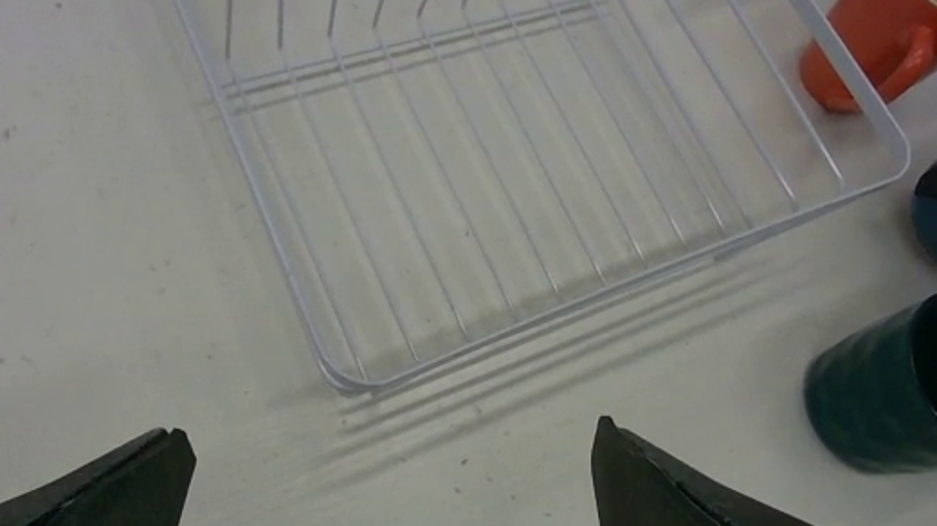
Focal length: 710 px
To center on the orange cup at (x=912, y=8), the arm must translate right.
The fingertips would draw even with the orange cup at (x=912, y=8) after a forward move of 33.6 centimeters.
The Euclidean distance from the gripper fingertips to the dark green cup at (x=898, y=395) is 31.7 centimeters.
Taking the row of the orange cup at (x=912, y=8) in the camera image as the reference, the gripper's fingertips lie below it.
